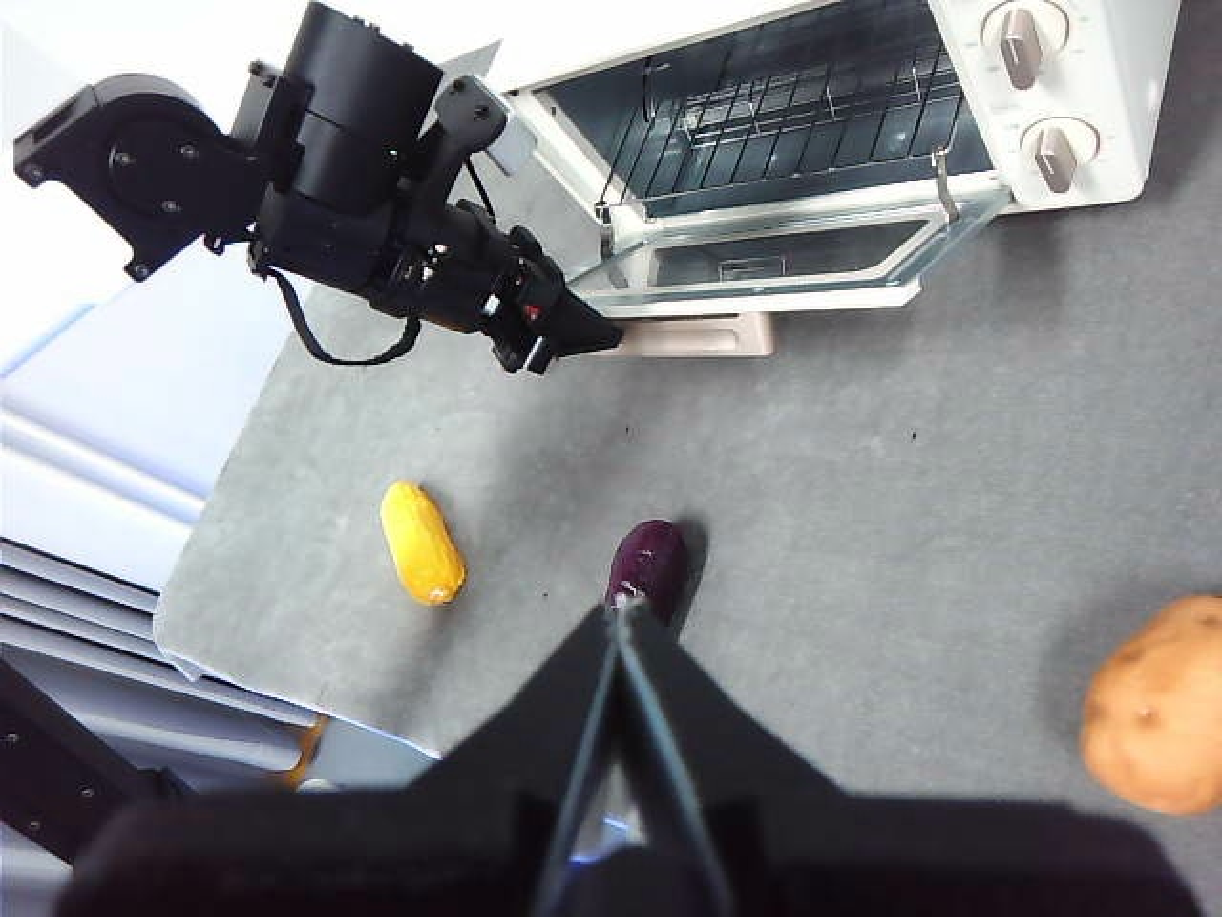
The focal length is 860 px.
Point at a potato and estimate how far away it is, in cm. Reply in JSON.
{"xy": [1158, 703], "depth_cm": 33.5}
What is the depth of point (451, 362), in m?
0.810
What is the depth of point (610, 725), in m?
0.110
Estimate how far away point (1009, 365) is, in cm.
49.3
